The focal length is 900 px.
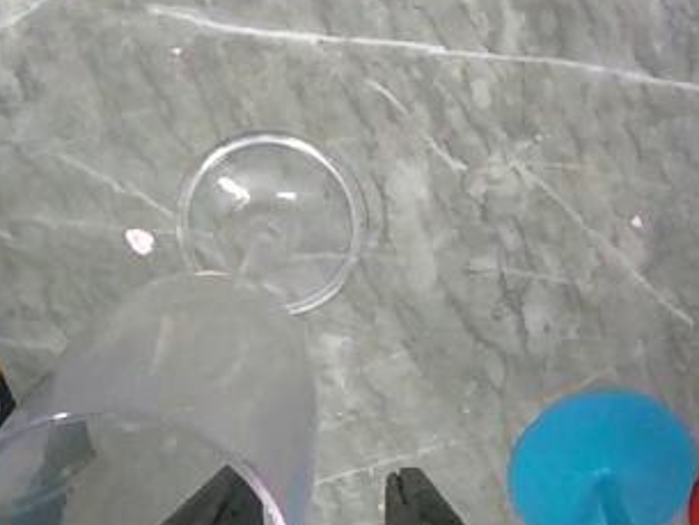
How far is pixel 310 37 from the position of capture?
314 mm

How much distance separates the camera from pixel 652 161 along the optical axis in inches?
12.66

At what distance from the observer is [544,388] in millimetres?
348

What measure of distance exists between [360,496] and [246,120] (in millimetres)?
157

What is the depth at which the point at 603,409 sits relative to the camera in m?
0.347

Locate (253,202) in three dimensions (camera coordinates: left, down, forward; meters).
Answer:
(0.035, -0.021, 0.331)

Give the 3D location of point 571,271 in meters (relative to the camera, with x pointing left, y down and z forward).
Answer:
(-0.082, 0.004, 0.334)

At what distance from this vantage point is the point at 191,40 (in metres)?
0.315

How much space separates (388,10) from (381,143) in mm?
44

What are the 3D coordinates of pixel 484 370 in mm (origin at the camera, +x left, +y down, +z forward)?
(-52, 42, 347)

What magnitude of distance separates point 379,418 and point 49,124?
164mm

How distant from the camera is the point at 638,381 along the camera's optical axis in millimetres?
346

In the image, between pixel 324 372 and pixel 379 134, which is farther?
pixel 324 372

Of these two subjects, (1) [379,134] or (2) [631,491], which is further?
(2) [631,491]

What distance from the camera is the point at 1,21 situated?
0.316 m

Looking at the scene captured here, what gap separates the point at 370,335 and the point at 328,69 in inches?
3.87

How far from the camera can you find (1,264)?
1.120 feet

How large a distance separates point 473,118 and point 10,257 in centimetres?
17.8

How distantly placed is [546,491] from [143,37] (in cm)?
22.9

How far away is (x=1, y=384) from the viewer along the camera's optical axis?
0.372 meters

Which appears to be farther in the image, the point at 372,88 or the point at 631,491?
the point at 631,491
